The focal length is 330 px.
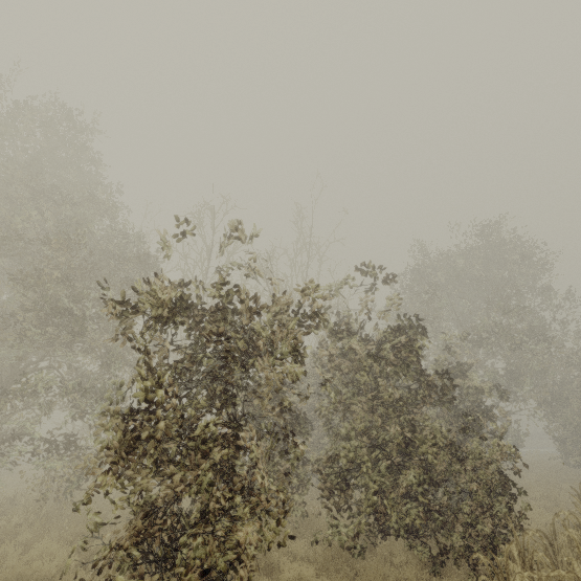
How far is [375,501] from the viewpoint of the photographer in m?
6.48

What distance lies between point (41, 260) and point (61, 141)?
8.32m

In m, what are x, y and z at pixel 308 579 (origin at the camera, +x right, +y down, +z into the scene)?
(0.34, 5.33, 6.49)

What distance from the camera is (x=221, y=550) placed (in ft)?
14.2

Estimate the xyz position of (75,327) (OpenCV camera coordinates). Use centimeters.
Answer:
(-617, 104, 980)

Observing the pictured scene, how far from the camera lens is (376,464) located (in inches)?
277

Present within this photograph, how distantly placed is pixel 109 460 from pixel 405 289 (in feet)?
59.1

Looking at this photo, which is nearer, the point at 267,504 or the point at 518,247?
the point at 267,504

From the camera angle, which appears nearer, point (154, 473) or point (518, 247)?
point (154, 473)

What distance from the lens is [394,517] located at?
6.86m

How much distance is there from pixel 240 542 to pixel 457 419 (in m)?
7.63

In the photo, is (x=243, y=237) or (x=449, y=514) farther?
(x=449, y=514)

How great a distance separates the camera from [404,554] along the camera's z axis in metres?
7.43

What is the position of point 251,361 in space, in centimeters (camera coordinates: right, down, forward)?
(-53, 98, 470)

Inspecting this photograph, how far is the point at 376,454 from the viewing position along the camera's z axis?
7160 mm

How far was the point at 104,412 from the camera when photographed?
16.0 ft

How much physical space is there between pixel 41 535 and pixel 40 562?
2032 millimetres

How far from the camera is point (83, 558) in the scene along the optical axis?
310 inches

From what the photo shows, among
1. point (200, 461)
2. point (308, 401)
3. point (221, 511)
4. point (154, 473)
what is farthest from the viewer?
point (308, 401)

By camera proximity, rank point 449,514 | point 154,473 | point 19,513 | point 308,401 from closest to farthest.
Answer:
1. point 154,473
2. point 449,514
3. point 19,513
4. point 308,401

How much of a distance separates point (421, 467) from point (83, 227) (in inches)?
497
